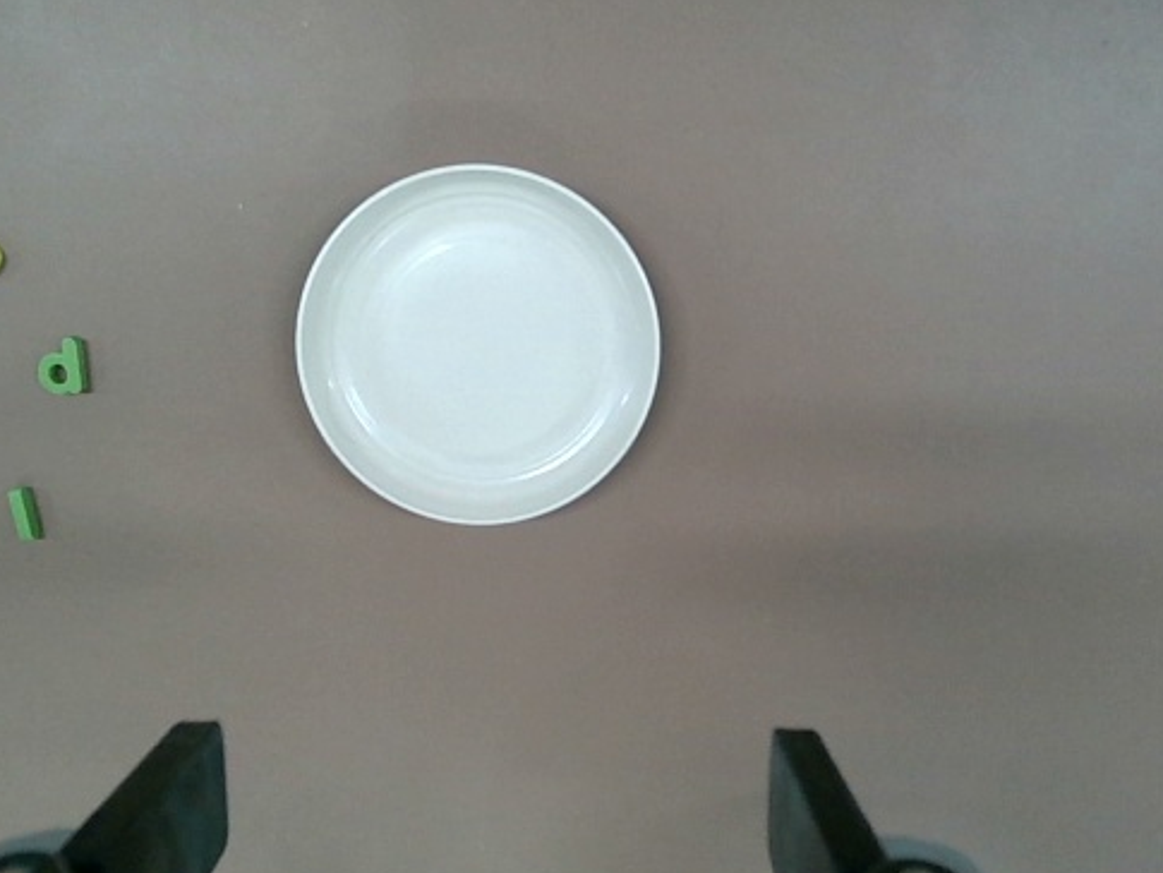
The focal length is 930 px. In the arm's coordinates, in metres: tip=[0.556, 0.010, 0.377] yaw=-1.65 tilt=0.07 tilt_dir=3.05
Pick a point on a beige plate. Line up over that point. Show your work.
Beige plate: at (480, 344)
Where the gripper would land: (542, 392)
Error right in the image ≈ -0.034 m
Error up in the image ≈ 0.027 m
Image right, in the arm's axes = (cos(yaw), sin(yaw)) = (cos(-1.65), sin(-1.65)) = (-0.079, -0.997)
Image up, in the arm's axes = (-sin(yaw), cos(yaw)) = (0.997, -0.079)
Move = error right · image right + error up · image up = -0.034 · (-0.079, -0.997) + 0.027 · (0.997, -0.079) = (0.030, 0.032) m
New position = tip + move = (0.556, 0.010) + (0.030, 0.032) = (0.586, 0.042) m
Distance to move = √(0.030² + 0.032²) = 0.044 m
Lined up before the move (within 0.02 m)? 0.044 ≥ 0.02, so no
